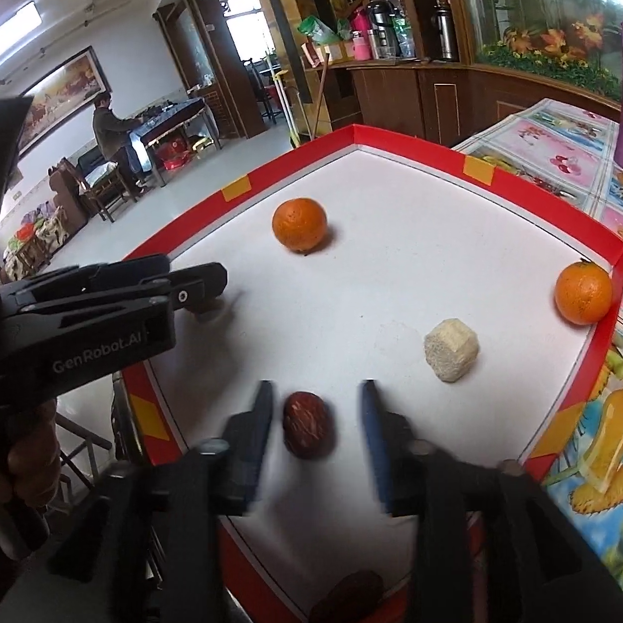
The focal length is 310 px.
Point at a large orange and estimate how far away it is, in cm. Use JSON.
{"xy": [299, 223], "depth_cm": 17.2}
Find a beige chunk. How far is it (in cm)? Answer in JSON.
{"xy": [451, 350], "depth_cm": 11.2}
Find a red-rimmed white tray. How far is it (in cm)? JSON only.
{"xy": [418, 150], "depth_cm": 22.2}
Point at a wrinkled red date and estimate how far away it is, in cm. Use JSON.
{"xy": [307, 431], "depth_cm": 11.3}
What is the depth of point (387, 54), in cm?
114.7
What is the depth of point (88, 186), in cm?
244.7
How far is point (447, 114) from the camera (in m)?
1.12
